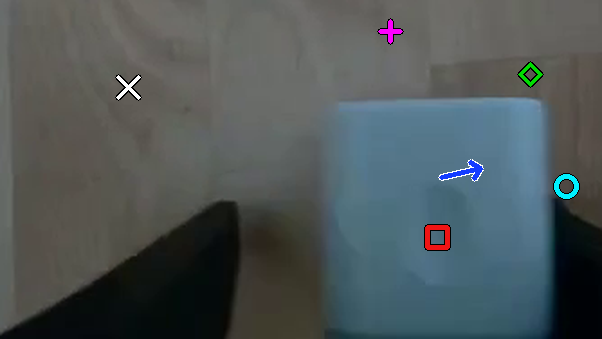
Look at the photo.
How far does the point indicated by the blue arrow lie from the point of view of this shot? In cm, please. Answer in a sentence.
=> It's about 8.2 centimeters away.
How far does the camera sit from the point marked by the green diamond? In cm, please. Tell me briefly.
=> About 10.6 centimeters.
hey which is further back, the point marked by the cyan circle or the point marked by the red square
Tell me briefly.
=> Farther: the point marked by the cyan circle
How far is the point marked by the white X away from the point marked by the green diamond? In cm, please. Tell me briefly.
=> Just about 7.8 centimeters.
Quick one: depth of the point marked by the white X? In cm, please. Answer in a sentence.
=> It's roughly 11.8 centimeters from the lens.
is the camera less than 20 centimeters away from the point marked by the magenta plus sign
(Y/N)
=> Y.
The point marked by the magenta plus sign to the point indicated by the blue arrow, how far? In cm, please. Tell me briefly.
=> Roughly 3.9 centimeters.
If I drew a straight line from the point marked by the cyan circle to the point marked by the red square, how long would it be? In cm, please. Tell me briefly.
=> ~3.7 centimeters
